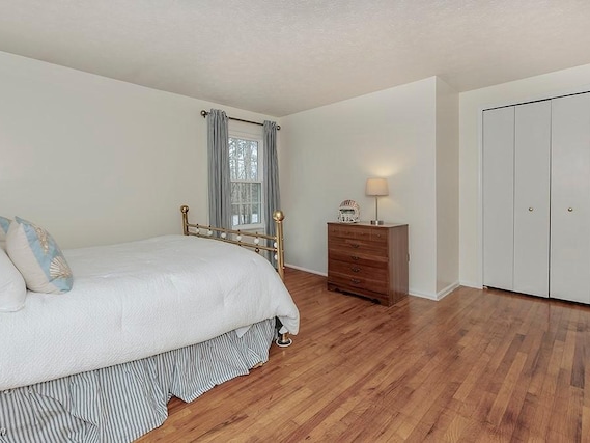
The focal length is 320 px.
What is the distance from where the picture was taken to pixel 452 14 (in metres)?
2.28

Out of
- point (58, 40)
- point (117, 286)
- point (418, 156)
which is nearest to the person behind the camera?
point (117, 286)

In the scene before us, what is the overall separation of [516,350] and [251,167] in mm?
3725

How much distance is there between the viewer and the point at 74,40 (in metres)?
2.49

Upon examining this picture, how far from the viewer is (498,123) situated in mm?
3811

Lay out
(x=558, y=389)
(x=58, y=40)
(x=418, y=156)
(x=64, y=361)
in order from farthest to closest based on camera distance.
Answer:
(x=418, y=156) → (x=58, y=40) → (x=558, y=389) → (x=64, y=361)

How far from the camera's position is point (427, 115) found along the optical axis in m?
3.57

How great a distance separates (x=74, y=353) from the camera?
138 centimetres

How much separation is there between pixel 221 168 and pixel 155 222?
1.08 metres

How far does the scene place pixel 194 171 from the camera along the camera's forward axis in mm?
4025

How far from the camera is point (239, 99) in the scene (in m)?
4.07

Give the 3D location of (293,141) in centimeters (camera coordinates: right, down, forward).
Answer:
(-2, -124, 502)

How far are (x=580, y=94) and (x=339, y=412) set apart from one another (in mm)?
3805

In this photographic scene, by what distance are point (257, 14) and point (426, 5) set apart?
1.12 metres

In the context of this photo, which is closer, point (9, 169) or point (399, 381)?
point (399, 381)

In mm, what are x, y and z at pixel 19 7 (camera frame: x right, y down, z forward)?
(-1806, -1398, 2036)

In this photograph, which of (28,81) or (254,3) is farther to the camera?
(28,81)

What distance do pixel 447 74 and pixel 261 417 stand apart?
3.54m

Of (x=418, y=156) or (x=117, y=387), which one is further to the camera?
(x=418, y=156)

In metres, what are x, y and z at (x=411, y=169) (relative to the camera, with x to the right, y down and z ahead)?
(1.32, -0.59, 3.76)

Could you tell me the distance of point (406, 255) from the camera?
3760mm

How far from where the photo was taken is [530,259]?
12.2ft

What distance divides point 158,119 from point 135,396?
3002 millimetres
